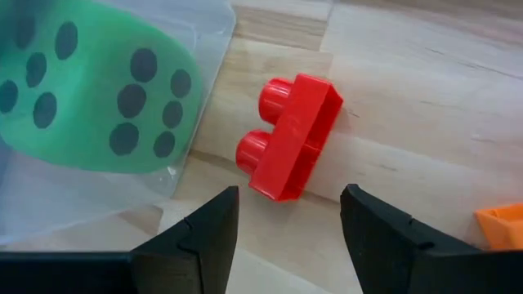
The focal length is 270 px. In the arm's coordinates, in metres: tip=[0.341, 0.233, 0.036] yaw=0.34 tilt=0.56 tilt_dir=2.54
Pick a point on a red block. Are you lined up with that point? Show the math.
Red block: at (290, 134)
Where the gripper would land: (310, 189)
Error right in the picture: about -0.004 m
Error up in the picture: about 0.028 m
Picture right, in the arm's axes = (cos(yaw), sin(yaw)) = (cos(0.34), sin(0.34)) = (0.943, 0.333)
Picture up, in the arm's axes = (-sin(yaw), cos(yaw)) = (-0.333, 0.943)
Move = error right * picture right + error up * picture up = -0.004 * (0.943, 0.333) + 0.028 * (-0.333, 0.943) = (-0.013, 0.025) m
Goal = tip + move = (0.341, 0.233) + (-0.013, 0.025) = (0.328, 0.258) m
Length of the move = sqrt((-0.013)^2 + 0.025^2) = 0.028 m
Lined up (within 0.02 m)? 0.028 >= 0.02, so no
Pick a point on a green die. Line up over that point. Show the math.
Green die: at (90, 90)
Where the gripper would land: (310, 189)
Error right in the picture: about -0.079 m
Error up in the picture: about 0.045 m
Picture right, in the arm's axes = (cos(yaw), sin(yaw)) = (cos(0.34), sin(0.34)) = (0.943, 0.333)
Picture up, in the arm's axes = (-sin(yaw), cos(yaw)) = (-0.333, 0.943)
Move = error right * picture right + error up * picture up = -0.079 * (0.943, 0.333) + 0.045 * (-0.333, 0.943) = (-0.089, 0.016) m
Goal = tip + move = (0.341, 0.233) + (-0.089, 0.016) = (0.252, 0.249) m
Length of the move = sqrt((-0.089)^2 + 0.016^2) = 0.090 m
Lined up before moving (within 0.02 m)? 0.090 >= 0.02, so no
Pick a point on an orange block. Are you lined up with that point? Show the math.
Orange block: at (500, 224)
Where the gripper would land: (310, 189)
Error right in the picture: about 0.080 m
Error up in the picture: about -0.013 m
Picture right, in the arm's axes = (cos(yaw), sin(yaw)) = (cos(0.34), sin(0.34)) = (0.943, 0.333)
Picture up, in the arm's axes = (-sin(yaw), cos(yaw)) = (-0.333, 0.943)
Move = error right * picture right + error up * picture up = 0.080 * (0.943, 0.333) + (-0.013) * (-0.333, 0.943) = (0.080, 0.014) m
Goal = tip + move = (0.341, 0.233) + (0.080, 0.014) = (0.421, 0.247) m
Length of the move = sqrt(0.080^2 + 0.014^2) = 0.081 m
Lined up (within 0.02 m)? 0.081 >= 0.02, so no
